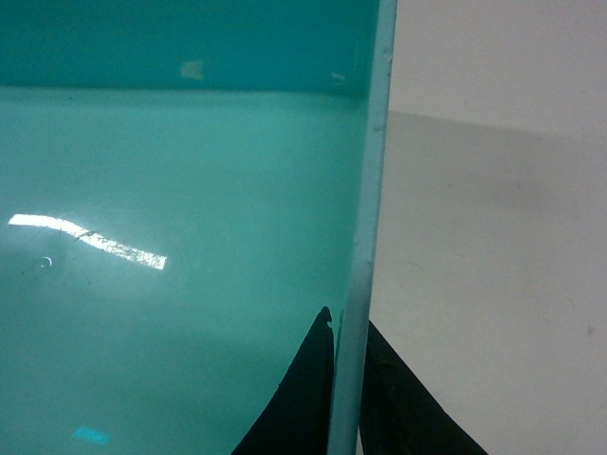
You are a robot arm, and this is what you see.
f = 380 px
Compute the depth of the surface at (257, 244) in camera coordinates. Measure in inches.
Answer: Approx. 6.8in.
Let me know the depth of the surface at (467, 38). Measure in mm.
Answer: Approx. 198mm.
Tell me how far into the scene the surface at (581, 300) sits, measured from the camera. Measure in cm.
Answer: Approx. 14.9cm.
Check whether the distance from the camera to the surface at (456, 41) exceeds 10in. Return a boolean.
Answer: False
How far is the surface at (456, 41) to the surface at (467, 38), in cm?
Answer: Approx. 0.6cm.
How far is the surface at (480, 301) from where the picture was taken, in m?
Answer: Approx. 0.152m.
